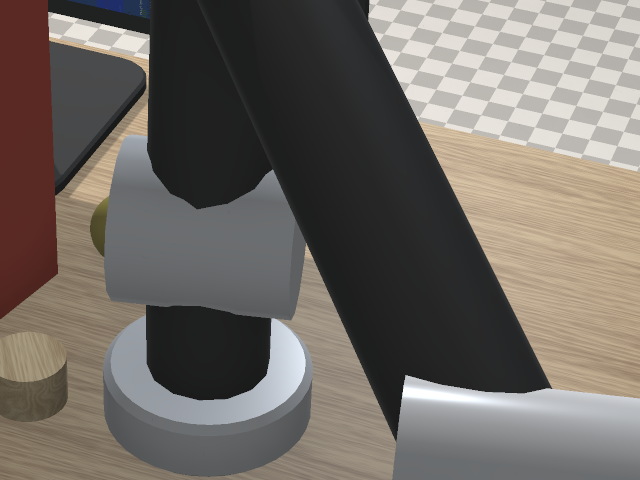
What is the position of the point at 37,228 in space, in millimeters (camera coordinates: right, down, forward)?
(-157, -6, 1168)

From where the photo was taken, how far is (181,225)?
3.283 ft

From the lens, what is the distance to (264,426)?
3.469 feet

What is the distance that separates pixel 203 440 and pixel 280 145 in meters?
0.23

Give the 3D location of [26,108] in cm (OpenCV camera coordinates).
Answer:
(-15.6, -7.0, 111.7)

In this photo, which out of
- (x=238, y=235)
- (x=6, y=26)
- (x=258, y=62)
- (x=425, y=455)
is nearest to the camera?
(x=425, y=455)

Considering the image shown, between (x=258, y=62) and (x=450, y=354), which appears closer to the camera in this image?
(x=450, y=354)

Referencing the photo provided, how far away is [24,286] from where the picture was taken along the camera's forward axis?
1177 mm

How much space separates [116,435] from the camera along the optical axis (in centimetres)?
108.2

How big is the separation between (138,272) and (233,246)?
49mm

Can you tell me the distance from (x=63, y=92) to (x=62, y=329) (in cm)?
23.2

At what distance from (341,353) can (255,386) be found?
9.3 cm

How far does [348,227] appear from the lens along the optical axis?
2.749ft

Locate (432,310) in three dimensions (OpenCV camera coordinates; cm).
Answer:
(4.4, 2.7, 81.1)

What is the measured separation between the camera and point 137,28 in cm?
125.4

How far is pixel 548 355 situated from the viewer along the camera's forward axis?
3.814 ft

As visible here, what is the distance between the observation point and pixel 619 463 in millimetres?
767

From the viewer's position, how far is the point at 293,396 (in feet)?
3.52

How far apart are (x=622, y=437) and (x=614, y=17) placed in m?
2.23

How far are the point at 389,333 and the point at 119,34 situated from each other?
2.08m

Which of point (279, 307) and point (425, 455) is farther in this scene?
point (279, 307)

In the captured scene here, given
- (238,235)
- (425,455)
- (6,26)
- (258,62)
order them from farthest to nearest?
1. (6,26)
2. (238,235)
3. (258,62)
4. (425,455)

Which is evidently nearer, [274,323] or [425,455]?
[425,455]
